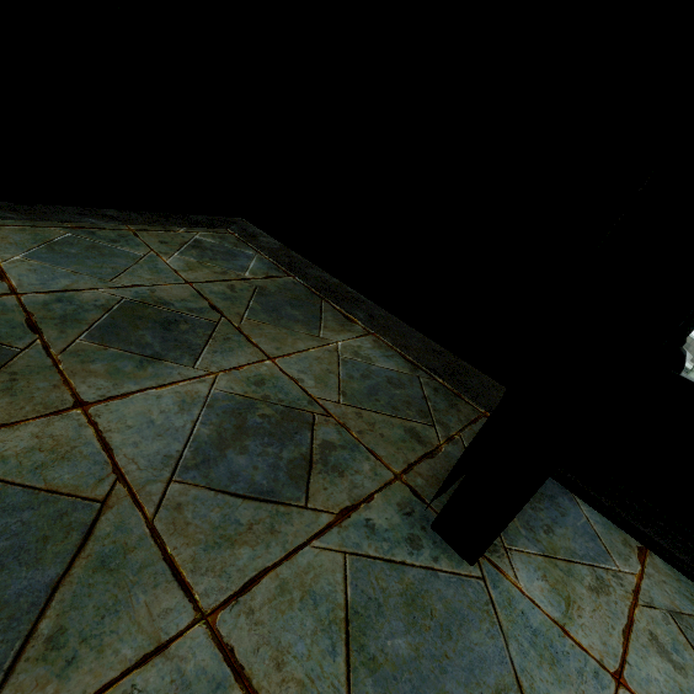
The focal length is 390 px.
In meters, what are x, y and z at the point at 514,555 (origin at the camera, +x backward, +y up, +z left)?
(-2.03, -1.07, -0.85)

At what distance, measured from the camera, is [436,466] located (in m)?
2.41

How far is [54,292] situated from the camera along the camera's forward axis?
2.66 meters

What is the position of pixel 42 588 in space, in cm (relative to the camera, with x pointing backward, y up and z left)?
(-125, -80, 101)

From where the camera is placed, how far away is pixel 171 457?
1.85 m

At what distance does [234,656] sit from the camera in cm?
128

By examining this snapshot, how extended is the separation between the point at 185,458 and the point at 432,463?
1433 millimetres

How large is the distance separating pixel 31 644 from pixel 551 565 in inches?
87.4

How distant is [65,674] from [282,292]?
3143mm

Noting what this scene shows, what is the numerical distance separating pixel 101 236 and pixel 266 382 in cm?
242

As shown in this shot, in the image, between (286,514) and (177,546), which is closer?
(177,546)

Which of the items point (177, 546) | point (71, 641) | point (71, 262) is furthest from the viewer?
point (71, 262)

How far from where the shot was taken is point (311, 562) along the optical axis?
1637 millimetres

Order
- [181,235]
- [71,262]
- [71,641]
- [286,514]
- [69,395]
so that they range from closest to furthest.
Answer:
[71,641] → [286,514] → [69,395] → [71,262] → [181,235]

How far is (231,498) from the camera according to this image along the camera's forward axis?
1766mm

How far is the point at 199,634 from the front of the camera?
1.29 metres

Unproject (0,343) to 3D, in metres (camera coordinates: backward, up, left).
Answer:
(-2.10, 0.02, 1.91)

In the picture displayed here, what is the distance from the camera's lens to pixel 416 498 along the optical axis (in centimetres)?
213

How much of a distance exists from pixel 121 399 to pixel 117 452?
0.37 meters

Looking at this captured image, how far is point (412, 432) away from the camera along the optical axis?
2.63 m

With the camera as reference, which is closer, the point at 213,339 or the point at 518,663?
the point at 518,663

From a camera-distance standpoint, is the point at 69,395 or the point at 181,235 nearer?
the point at 69,395

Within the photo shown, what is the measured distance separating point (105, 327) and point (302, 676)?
7.35 feet
